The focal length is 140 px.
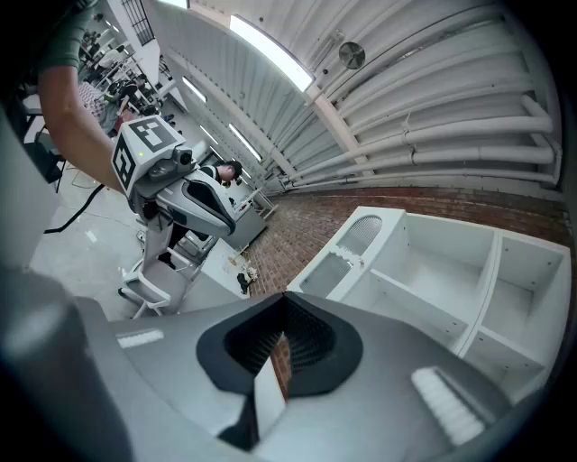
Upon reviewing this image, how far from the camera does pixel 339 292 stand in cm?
49.1

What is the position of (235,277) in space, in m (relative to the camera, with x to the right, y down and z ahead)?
(-0.624, 0.598, 1.535)

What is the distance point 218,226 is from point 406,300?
25.47 inches

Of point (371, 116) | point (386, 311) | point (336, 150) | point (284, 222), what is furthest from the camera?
point (284, 222)

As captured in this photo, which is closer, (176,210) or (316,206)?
(176,210)

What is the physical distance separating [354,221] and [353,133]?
1.269 metres

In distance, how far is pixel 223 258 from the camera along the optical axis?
164.6 centimetres

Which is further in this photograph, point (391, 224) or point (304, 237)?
point (304, 237)

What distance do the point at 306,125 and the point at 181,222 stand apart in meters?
2.244

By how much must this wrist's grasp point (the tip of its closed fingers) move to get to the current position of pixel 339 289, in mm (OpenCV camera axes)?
(216, 194, 397)

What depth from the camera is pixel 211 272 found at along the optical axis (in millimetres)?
1229

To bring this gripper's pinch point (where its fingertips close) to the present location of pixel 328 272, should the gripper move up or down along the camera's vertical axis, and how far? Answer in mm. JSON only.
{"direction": "down", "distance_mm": 164}

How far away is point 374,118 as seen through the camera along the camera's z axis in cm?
99.0

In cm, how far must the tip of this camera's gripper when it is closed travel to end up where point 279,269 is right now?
140.8

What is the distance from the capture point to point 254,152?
9.816 feet

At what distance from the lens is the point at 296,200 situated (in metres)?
2.783

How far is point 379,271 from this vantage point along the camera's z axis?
0.516m

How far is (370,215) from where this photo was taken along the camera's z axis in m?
0.668

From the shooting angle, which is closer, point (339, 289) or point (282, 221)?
point (339, 289)

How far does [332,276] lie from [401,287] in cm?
29.8

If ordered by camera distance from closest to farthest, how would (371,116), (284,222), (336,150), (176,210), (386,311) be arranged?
1. (176,210)
2. (386,311)
3. (371,116)
4. (336,150)
5. (284,222)

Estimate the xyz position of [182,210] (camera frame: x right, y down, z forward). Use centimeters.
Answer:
(-12.7, -2.1, 14.1)

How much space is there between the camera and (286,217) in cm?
247.1

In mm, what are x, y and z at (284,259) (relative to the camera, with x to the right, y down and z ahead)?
(-36, 360, 1532)

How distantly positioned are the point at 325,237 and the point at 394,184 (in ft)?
2.833

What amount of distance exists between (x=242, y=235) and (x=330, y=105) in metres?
2.450

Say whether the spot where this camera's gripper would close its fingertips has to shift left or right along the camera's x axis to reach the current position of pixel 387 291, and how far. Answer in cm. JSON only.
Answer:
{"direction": "right", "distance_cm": 43.6}
